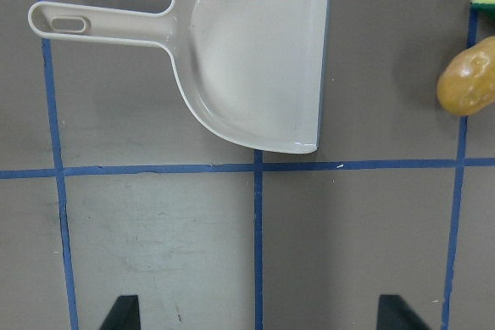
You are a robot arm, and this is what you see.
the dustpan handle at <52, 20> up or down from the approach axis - up
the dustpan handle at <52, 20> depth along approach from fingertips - 9.5 inches
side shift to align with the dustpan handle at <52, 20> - 7.2 inches left
